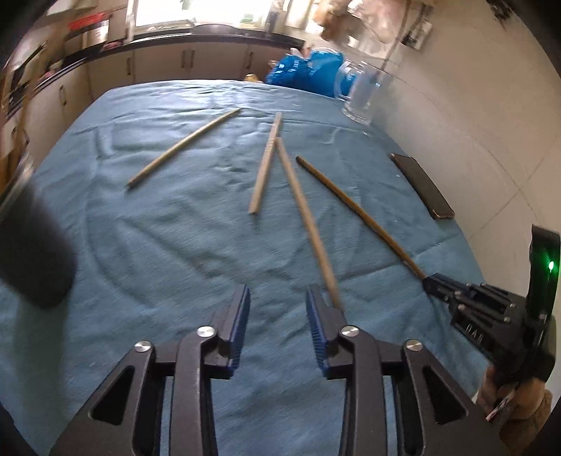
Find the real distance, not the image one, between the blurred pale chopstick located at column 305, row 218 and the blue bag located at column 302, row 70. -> About 66.7 centimeters
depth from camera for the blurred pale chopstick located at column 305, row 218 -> About 20.8 centimeters
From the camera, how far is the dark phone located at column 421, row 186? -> About 31.7 centimeters
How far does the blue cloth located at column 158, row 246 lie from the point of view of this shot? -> About 15.2 centimeters
